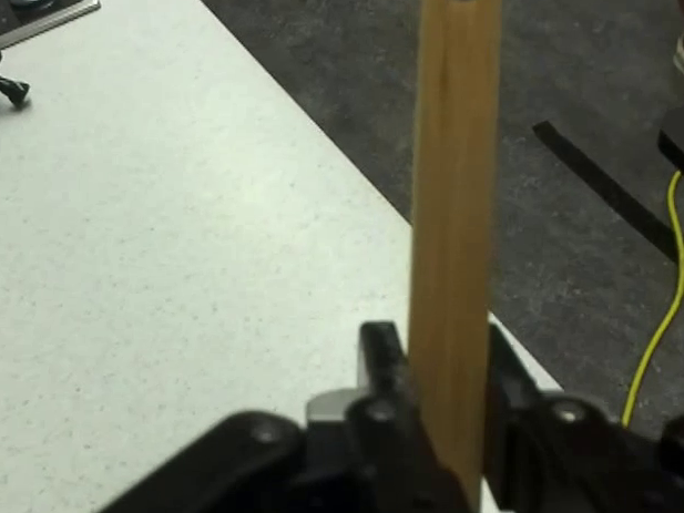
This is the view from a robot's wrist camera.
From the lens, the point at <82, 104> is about 0.56 meters away.
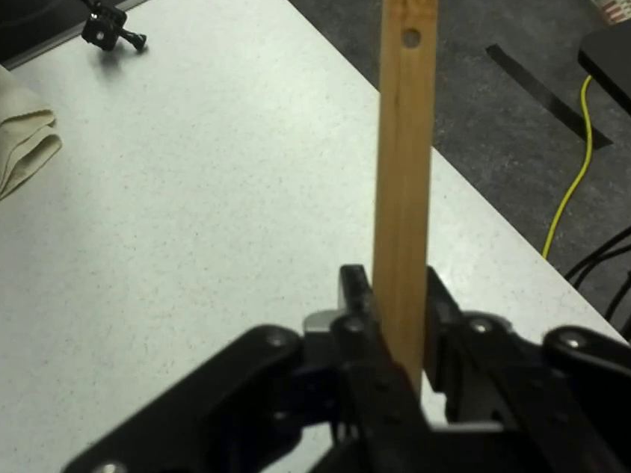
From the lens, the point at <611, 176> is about 1.41 meters away.
